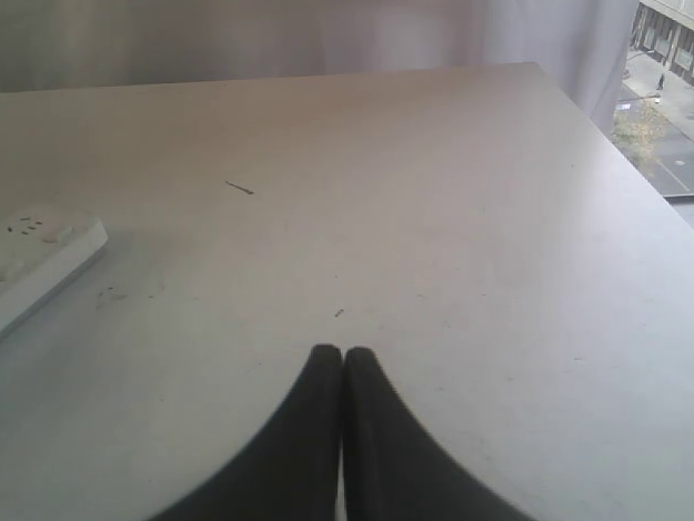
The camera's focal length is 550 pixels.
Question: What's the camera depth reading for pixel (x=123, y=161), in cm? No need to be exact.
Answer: 53 cm.

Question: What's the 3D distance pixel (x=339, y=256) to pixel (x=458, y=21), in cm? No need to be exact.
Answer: 43 cm.

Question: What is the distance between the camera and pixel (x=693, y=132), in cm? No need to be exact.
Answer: 214 cm.

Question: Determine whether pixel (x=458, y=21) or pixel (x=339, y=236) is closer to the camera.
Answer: Pixel (x=339, y=236).

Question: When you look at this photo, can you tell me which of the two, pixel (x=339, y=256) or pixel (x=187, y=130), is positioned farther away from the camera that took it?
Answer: Pixel (x=187, y=130).

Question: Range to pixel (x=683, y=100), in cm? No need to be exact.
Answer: 225 cm.

